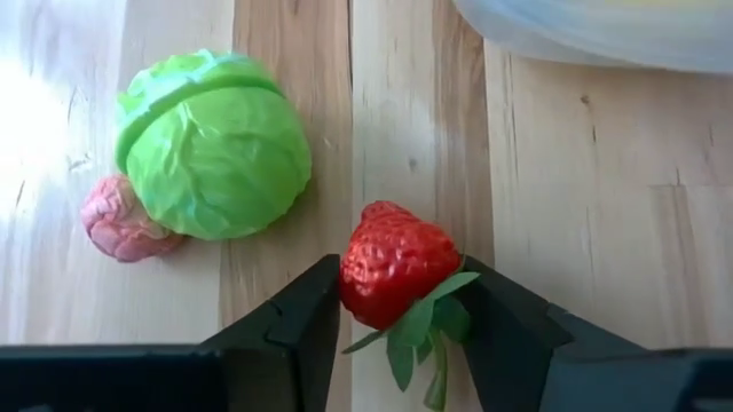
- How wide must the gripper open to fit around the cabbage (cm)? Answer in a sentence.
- I'd say 4.3 centimeters.
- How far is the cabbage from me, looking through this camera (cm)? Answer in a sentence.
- The depth is 8.3 centimeters.
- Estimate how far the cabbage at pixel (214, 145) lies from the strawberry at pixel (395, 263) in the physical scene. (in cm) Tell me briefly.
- Around 4.9 centimeters, point to point.
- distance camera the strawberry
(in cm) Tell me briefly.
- 8.5 centimeters, roughly.
